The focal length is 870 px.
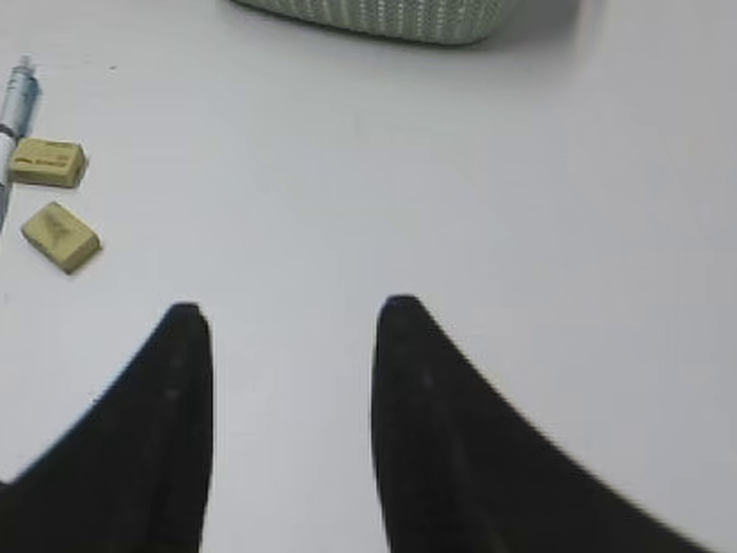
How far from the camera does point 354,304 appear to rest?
384 mm

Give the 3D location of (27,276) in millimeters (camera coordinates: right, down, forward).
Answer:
(-156, 0, 392)

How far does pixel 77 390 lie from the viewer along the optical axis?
363mm

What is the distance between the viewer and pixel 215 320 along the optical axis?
38.0 cm

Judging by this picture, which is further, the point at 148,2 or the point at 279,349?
the point at 148,2

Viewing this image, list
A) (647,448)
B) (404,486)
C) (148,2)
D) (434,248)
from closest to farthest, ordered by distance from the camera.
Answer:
(404,486) → (647,448) → (434,248) → (148,2)

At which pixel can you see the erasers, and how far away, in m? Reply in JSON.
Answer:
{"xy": [64, 235], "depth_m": 0.391}

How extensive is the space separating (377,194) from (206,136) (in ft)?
0.31

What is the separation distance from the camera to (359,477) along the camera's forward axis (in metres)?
0.35

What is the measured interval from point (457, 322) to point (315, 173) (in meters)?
0.10

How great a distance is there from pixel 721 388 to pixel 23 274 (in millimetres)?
301

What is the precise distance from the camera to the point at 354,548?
13.08 inches

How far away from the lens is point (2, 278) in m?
0.39

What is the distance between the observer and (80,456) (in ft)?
0.27

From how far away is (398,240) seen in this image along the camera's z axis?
40.3 cm

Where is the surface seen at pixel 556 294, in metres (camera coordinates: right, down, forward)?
(0.081, 0.007, 0.388)

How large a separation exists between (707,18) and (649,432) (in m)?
0.25

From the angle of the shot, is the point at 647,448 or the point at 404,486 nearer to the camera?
the point at 404,486
